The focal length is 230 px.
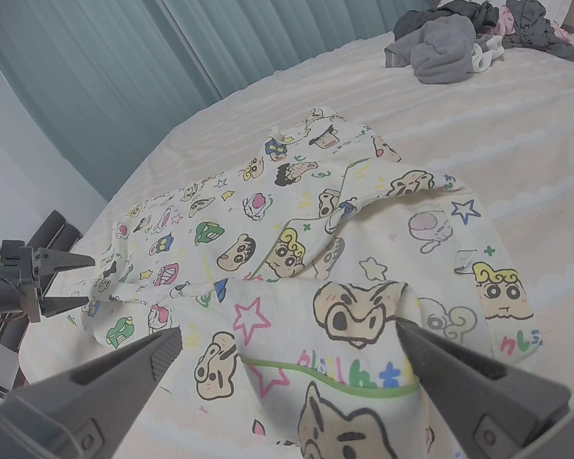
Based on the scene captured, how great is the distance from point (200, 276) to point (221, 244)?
4.7 centimetres

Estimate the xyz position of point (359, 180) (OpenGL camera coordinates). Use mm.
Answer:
(72, 47, -213)

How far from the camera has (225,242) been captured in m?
0.262

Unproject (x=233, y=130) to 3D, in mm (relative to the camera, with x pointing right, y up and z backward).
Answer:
(-150, 277, -588)

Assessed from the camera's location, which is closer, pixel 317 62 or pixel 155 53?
pixel 317 62

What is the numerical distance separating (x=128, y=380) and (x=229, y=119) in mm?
784

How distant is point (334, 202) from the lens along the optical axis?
0.723 ft

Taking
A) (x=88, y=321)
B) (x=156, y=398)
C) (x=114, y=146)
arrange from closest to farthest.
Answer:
(x=156, y=398) < (x=88, y=321) < (x=114, y=146)

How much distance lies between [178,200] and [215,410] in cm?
37.0

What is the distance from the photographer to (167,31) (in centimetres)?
100.9

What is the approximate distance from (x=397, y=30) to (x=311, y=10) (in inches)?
34.79

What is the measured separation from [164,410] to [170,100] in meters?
1.761

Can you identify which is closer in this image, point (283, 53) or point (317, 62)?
point (317, 62)

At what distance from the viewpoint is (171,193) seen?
0.448m

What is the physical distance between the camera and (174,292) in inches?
8.38

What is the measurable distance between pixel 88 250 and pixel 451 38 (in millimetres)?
1000

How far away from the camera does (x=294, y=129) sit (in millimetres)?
395

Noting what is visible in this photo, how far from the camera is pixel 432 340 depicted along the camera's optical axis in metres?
0.070

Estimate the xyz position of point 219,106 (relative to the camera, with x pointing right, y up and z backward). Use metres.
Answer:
(-0.346, 0.634, -1.042)

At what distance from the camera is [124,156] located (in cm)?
164.3

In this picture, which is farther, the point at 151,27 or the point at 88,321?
the point at 151,27

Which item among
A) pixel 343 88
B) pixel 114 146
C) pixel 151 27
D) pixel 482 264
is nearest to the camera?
pixel 482 264

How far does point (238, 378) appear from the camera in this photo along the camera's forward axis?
0.137m
